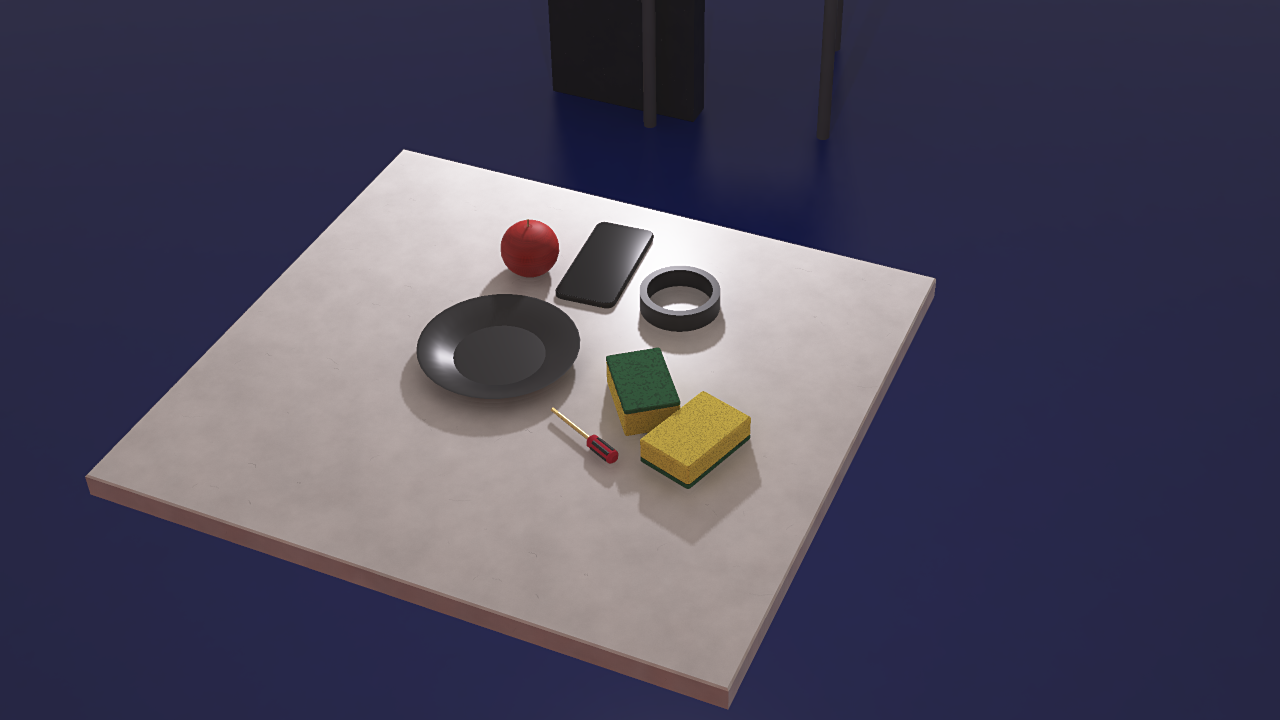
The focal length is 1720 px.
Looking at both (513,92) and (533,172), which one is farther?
(513,92)

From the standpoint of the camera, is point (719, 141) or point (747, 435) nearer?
point (747, 435)

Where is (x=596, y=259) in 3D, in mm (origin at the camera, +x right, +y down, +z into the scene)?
(-52, -120, 2049)

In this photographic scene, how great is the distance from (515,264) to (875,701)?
3.209 ft

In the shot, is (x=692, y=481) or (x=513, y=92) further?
(x=513, y=92)

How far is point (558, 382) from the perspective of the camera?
1892mm

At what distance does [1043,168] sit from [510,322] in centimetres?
198.5

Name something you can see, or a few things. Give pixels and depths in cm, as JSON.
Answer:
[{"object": "screwdriver", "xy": [593, 441], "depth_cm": 179.6}, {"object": "sponge", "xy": [641, 389], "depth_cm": 182.4}]

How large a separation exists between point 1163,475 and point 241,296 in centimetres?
174.7

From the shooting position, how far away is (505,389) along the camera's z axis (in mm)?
1868

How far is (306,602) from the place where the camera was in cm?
274.1

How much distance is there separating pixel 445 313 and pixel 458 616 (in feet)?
1.381

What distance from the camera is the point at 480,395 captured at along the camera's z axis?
185.1cm

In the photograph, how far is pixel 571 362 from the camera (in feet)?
6.196

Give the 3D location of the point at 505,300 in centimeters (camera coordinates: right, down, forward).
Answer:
(-15.4, -6.8, 197.8)

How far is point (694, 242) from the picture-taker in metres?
2.085

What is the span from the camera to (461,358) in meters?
1.920

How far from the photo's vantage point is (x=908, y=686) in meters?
2.593
